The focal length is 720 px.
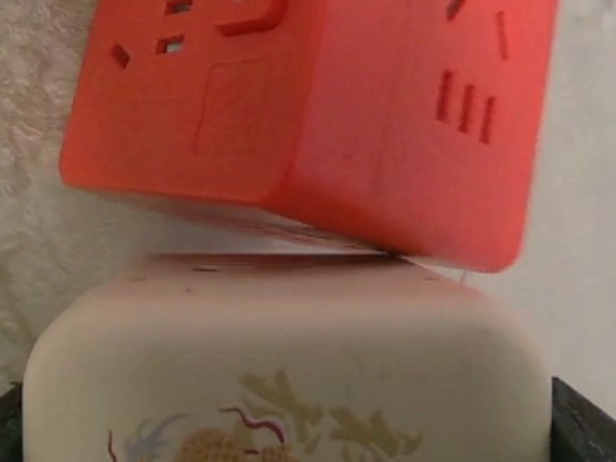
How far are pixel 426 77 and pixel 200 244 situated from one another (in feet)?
0.225

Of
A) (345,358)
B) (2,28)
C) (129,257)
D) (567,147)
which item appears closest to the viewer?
(345,358)

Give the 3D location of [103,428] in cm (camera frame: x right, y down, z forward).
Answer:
(-2.1, 2.0, 7.4)

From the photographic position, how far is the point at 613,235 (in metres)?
0.305

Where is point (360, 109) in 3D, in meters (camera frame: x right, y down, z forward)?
(0.006, -0.015, 0.089)

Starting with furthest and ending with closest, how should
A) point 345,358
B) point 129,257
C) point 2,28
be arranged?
1. point 129,257
2. point 2,28
3. point 345,358

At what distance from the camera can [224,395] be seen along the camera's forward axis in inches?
2.93

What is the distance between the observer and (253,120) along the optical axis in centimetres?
8.8

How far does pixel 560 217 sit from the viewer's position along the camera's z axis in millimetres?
269

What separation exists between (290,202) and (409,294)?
0.017 meters

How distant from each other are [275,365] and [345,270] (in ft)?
0.075

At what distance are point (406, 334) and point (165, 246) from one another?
0.077 meters

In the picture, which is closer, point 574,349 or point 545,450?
point 545,450

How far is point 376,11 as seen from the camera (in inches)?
3.56

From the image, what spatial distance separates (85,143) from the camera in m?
0.118

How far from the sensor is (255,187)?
0.085 m

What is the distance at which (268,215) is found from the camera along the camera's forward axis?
0.094m

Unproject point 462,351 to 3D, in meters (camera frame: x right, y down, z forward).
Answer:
(0.017, 0.013, 0.079)

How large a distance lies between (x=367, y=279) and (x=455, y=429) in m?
0.021

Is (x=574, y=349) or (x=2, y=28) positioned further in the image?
(x=574, y=349)

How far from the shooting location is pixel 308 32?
8.4 cm
